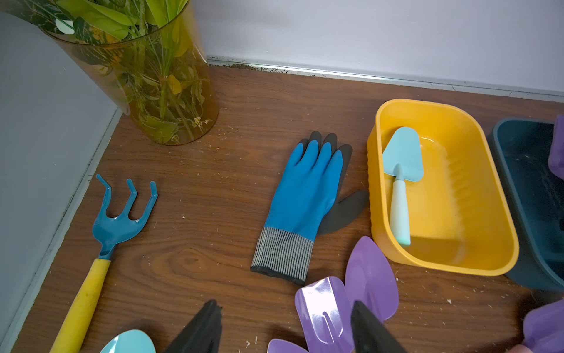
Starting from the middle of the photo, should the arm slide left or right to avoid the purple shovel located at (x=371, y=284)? Left.
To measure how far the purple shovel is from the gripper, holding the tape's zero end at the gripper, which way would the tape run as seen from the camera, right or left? Right.
